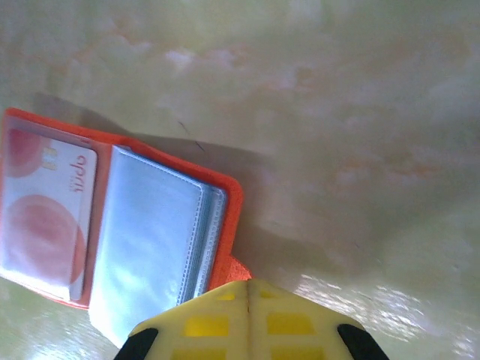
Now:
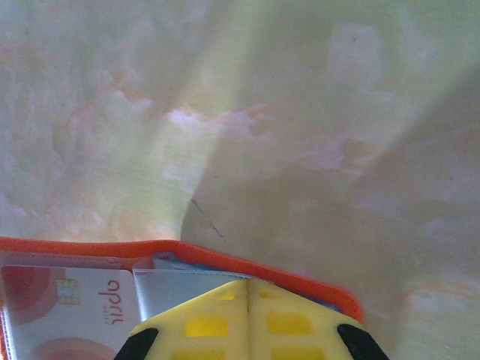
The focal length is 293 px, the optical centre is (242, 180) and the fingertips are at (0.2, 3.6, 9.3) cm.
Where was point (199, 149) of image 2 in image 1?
[188, 81]
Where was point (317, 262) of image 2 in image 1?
[275, 159]
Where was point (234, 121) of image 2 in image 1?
[218, 58]
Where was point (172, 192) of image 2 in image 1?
[162, 118]
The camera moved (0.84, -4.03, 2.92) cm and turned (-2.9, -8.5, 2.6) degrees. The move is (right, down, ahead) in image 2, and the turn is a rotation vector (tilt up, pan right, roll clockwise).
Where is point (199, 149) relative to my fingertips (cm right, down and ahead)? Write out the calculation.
Match in image 1: (188, 81)
Lens distortion: small
Without the rotation = (188, 81) rotated by (2.9, 8.5, -2.6) degrees = (227, 68)
Shift in y = 68 − 149 = -81 px
Pixels from centre = 68 − 180 = -112 px
Depth = (focal length × move down − pixels from centre × move ahead) / shift = (293 × (-4.03) − (-112) × 2.92) / (-81) = (-1180.79 − (-327.04)) / (-81) = -853.75 / (-81) = 10.5 cm
Right of the camera = (x − centre x) × depth / focal length = (199 − 242) × 10.5 / 293 = -1.5 cm
Down from the camera = (y − centre y) × depth / focal length = (149 − 180) × 10.5 / 293 = -1.1 cm
From the fingertips = (right, down, depth) − fingertips = (-1.5, -1.1, 10.5) − (0.2, 3.6, 9.3) = (-1.7, -4.7, 1.2) cm
Would the fingertips close on that exact spot? no
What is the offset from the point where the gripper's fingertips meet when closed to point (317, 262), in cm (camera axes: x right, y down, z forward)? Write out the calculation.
Match in image 1: (275, 159)
Lens distortion: small
Without the rotation = (275, 159) rotated by (2.9, 8.5, -2.6) degrees = (319, 141)
Shift in y = 141 − 262 = -121 px
Pixels from centre = 141 − 180 = -39 px
Depth = (focal length × move down − pixels from centre × move ahead) / shift = (293 × (-4.03) − (-39) × 2.92) / (-121) = (-1180.79 − (-113.88)) / (-121) = -1066.91 / (-121) = 8.8 cm
Right of the camera = (x − centre x) × depth / focal length = (317 − 242) × 8.8 / 293 = 2.3 cm
Down from the camera = (y − centre y) × depth / focal length = (262 − 180) × 8.8 / 293 = 2.5 cm
From the fingertips = (right, down, depth) − fingertips = (2.3, 2.5, 8.8) − (0.2, 3.6, 9.3) = (2.1, -1.1, -0.5) cm
Would the fingertips close on that exact spot? maybe
